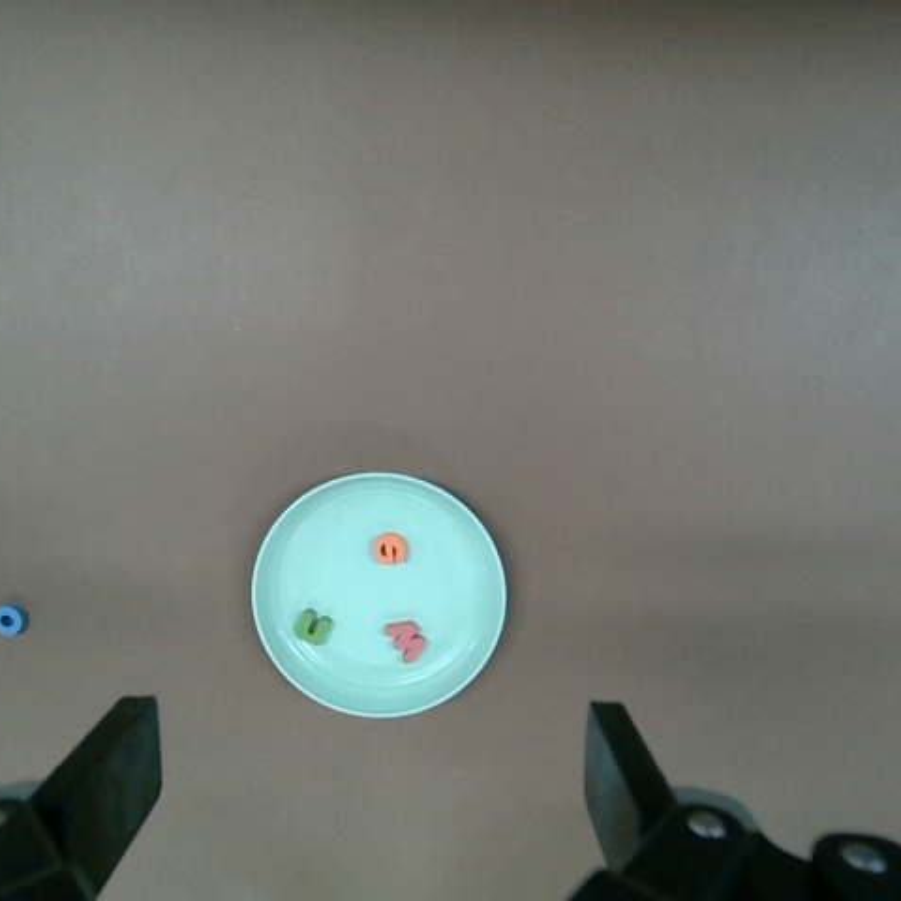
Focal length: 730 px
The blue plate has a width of 19.9 centimetres.
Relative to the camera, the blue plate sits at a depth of 58.6 centimetres.
